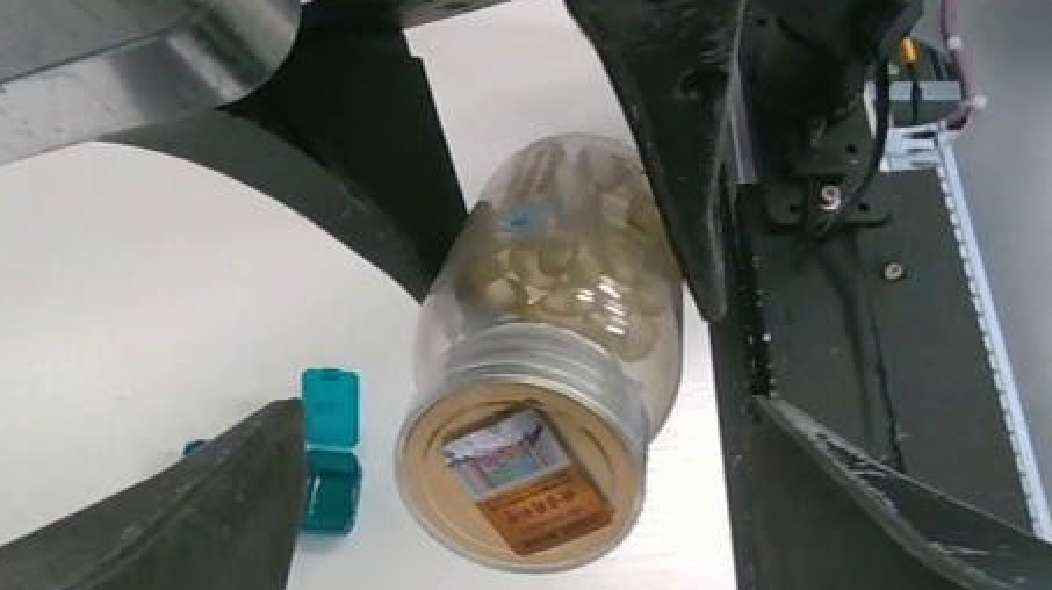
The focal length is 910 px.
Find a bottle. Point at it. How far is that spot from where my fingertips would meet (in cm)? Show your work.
Where the fingertips would meet: at (526, 421), depth ≈ 14.9 cm
Bottle: at (553, 312), depth ≈ 15.7 cm
Forward = object depth - fingertip depth = 15.7 - 14.9 = 0.8 cm
Right of the fingertips ≈ 0.5 cm
Down from the fingertips ≈ -1.8 cm
Total distance = √(forward² + right² + down²) = √(0.8² + 0.5² + (-1.8)²) = 2.0 cm
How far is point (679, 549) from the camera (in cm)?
44.1
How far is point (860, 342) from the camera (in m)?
0.484
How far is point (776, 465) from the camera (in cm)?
13.0
